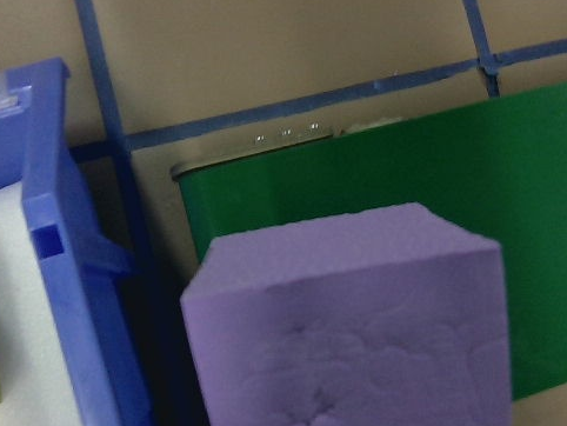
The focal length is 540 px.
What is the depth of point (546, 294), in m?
0.275
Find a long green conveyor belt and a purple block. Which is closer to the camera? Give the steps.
Long green conveyor belt: pixel (565, 172), depth ≈ 28.2 cm
Purple block: pixel (349, 333), depth ≈ 10.4 cm
Depths: 10.4 < 28.2
Answer: purple block
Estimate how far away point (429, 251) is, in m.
0.106
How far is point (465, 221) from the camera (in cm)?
27.1
